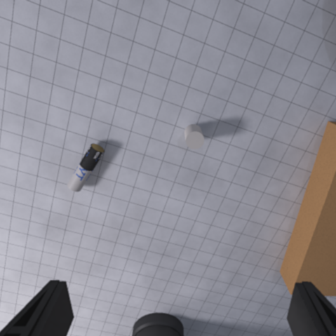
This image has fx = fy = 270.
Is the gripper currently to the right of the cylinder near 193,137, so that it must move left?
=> No
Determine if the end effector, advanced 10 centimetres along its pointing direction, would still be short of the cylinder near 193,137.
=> Yes
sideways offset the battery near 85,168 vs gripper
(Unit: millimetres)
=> 118 millimetres left
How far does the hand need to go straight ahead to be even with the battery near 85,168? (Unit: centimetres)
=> 24 centimetres
